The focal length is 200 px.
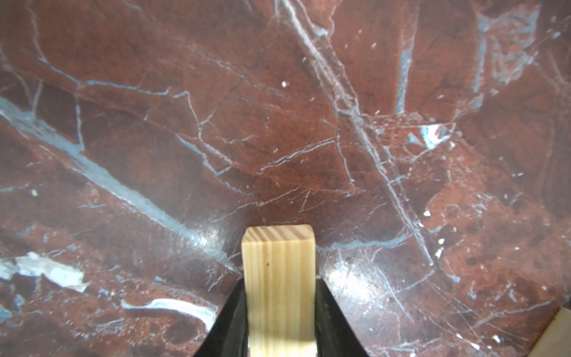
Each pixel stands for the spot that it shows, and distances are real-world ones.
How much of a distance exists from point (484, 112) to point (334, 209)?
73 mm

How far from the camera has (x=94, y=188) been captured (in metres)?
0.088

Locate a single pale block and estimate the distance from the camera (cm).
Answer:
(278, 271), 8.0 cm

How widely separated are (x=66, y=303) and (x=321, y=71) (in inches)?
6.23

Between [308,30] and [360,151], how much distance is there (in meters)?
0.050

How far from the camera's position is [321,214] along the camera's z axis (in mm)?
92

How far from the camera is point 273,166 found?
8.7 centimetres

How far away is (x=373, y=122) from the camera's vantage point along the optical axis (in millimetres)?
84

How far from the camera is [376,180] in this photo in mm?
89

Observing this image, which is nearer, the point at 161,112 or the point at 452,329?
the point at 161,112

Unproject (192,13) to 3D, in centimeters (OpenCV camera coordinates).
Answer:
(-3.5, -5.8, 7.6)

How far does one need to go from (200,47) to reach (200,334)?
0.414 ft

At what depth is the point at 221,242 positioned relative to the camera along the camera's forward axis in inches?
3.68

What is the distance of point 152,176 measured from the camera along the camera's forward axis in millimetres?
87

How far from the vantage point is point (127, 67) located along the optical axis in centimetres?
7.9

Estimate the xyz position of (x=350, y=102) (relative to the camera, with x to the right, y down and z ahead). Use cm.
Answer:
(2.7, -2.9, 8.3)
